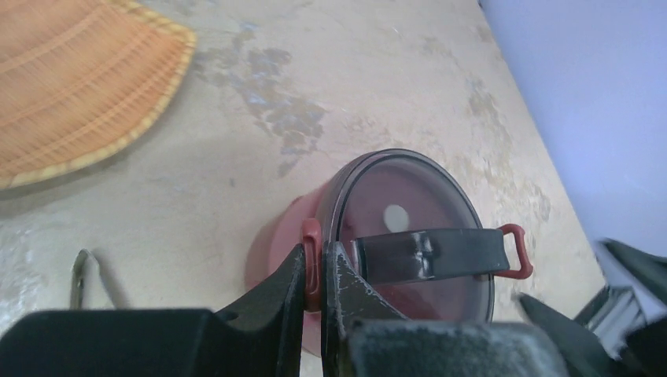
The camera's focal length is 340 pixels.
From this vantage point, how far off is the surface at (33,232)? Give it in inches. 10.6 inches
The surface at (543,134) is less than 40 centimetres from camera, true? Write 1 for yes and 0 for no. 0
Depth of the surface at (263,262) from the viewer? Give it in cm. 35.1 centimetres
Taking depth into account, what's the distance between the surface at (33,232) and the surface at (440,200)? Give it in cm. 32.0 centimetres
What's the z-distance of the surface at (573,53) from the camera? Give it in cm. 66.7 centimetres
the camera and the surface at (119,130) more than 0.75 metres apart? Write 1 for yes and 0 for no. 0
